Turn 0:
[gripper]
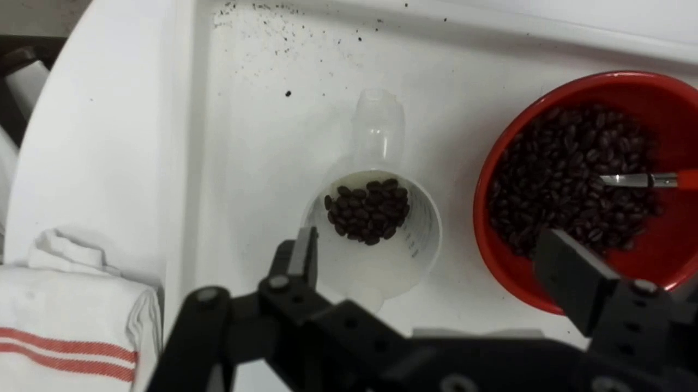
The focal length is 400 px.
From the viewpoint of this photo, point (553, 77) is 28.2 cm away.
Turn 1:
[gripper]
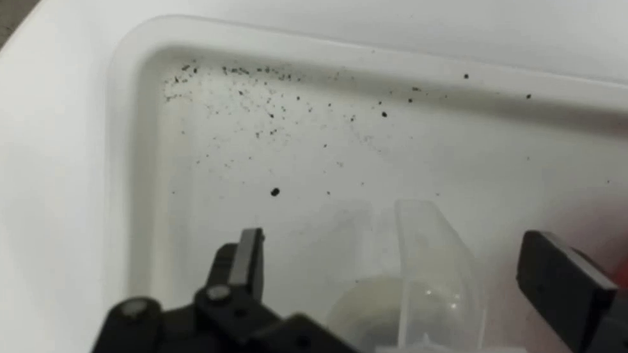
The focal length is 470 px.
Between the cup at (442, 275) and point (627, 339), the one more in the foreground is point (627, 339).
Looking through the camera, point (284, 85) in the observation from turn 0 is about 29.0 cm away.
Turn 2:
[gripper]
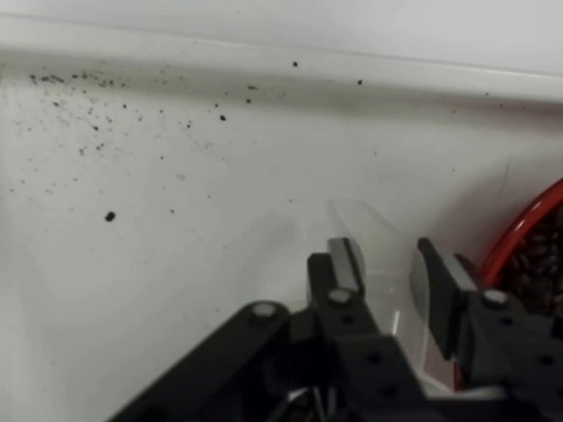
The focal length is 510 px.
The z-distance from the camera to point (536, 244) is 21.7 cm.
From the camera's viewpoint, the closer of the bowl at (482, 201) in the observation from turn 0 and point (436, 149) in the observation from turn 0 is the bowl at (482, 201) in the observation from turn 0.
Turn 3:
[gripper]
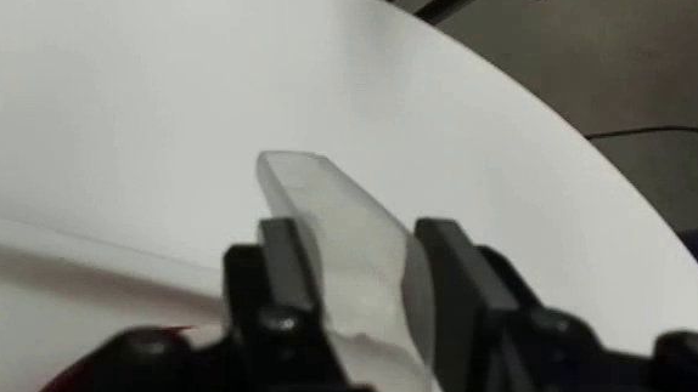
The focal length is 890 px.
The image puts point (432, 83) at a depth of 46.7 cm.
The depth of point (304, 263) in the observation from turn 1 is 23.7 cm.
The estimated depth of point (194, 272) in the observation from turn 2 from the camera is 22.8 cm.
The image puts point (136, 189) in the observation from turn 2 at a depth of 21.9 cm.
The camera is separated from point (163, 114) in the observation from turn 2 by 21.6 cm.
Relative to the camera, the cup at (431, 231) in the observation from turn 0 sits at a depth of 28.2 cm.
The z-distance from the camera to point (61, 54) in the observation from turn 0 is 29.3 cm.
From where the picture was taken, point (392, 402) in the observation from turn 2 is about 8.6 cm away.
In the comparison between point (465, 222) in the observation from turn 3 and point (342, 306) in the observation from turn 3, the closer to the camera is point (342, 306) in the observation from turn 3.
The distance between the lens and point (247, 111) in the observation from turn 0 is 29.6 cm.
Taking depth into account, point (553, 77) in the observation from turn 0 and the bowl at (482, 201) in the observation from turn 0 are 11.2 cm apart.
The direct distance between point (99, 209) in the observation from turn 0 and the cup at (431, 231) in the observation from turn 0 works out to 26.3 cm.
